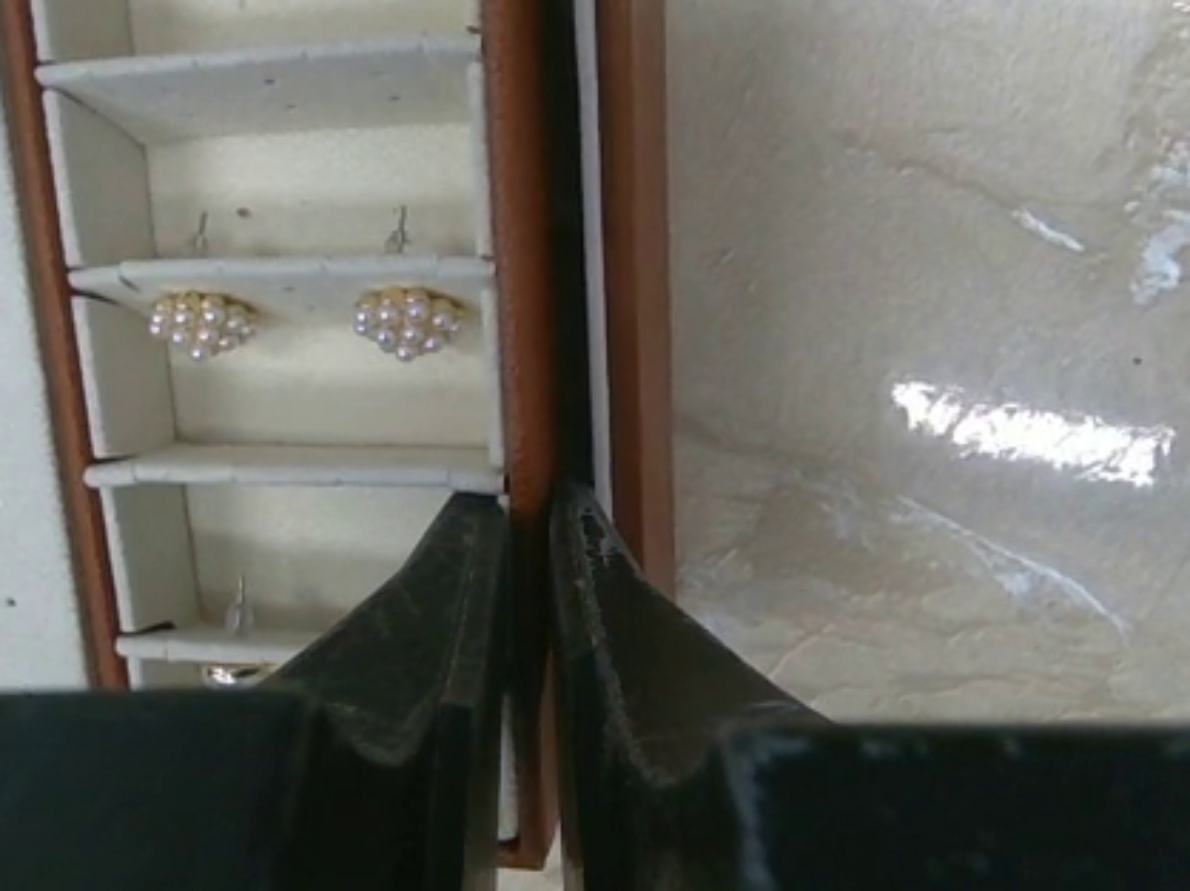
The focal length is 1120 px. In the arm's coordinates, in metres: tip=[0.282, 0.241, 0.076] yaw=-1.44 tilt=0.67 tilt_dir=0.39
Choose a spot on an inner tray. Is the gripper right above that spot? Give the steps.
Inner tray: at (511, 18)
Spot straight below the gripper: (527, 508)
Gap right in the picture ≈ 0.000 m
Gap up in the picture ≈ 0.062 m
Picture right, in the arm's axes = (cos(yaw), sin(yaw)) = (cos(-1.44), sin(-1.44)) = (0.130, -0.991)
Picture up, in the arm's axes = (-sin(yaw), cos(yaw)) = (0.991, 0.130)
Move = gap right · picture right + gap up · picture up = 0.000 · (0.130, -0.991) + 0.062 · (0.991, 0.130) = (0.061, 0.008) m
New position = tip + move = (0.282, 0.241) + (0.061, 0.008) = (0.343, 0.249) m
Length of the move = √(0.061² + 0.008²) = 0.062 m
Lined up (within 0.02 m)? 0.062 ≥ 0.02, so no
